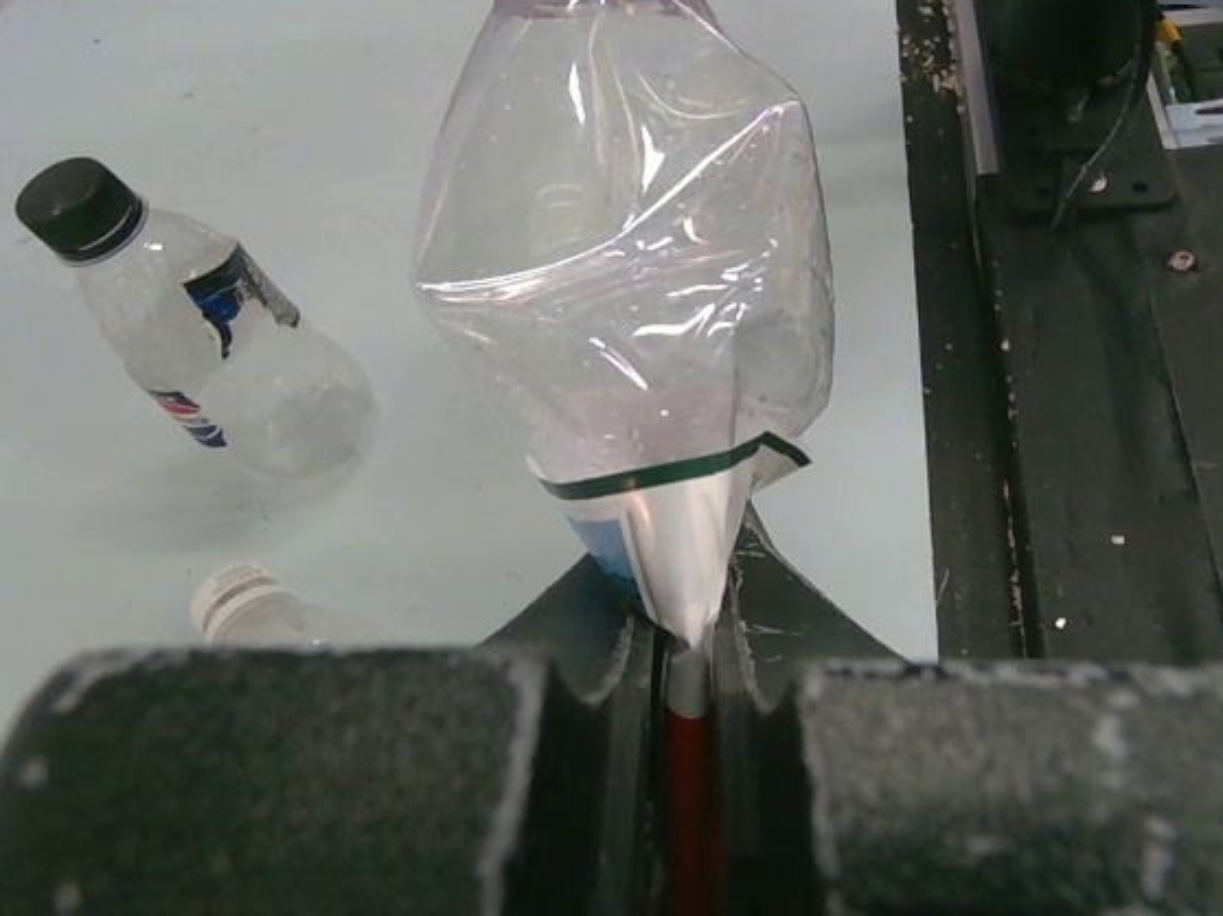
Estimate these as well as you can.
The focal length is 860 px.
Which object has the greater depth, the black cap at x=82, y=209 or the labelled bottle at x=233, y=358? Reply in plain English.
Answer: Of the two, the black cap at x=82, y=209 and the labelled bottle at x=233, y=358, the farther is the labelled bottle.
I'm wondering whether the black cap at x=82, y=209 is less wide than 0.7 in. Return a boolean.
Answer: False
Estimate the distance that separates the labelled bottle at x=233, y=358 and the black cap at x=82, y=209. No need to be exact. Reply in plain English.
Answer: Straight-line distance, the labelled bottle at x=233, y=358 to the black cap at x=82, y=209: 3 in.
